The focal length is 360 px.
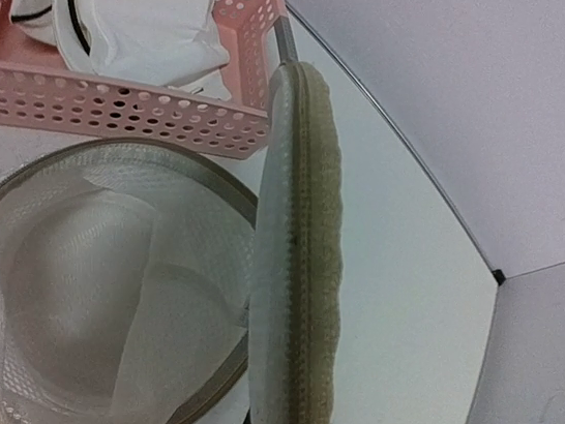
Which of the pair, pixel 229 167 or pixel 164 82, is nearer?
pixel 164 82

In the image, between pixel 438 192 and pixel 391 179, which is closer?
pixel 391 179

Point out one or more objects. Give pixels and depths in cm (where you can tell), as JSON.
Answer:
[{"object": "pink slotted basket", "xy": [114, 110], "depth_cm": 22.9}, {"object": "mesh bowl", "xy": [93, 312]}]

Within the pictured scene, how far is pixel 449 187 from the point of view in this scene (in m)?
0.592

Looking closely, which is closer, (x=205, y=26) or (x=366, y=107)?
(x=205, y=26)

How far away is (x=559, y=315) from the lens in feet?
1.490

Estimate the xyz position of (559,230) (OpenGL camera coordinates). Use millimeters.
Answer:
(497, -30, -505)

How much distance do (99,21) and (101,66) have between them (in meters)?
0.044

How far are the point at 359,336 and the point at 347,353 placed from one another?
0.084ft

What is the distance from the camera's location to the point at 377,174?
1.510ft

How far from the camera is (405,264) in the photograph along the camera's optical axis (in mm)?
429

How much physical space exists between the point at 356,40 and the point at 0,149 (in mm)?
516

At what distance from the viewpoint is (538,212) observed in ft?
1.691

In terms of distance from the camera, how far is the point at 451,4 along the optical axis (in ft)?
1.356

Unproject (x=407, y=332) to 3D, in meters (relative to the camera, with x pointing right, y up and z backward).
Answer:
(0.148, -0.143, -0.388)

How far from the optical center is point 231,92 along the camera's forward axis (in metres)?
0.357

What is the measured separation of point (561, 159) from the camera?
444 millimetres

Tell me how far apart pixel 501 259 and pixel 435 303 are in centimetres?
28.5
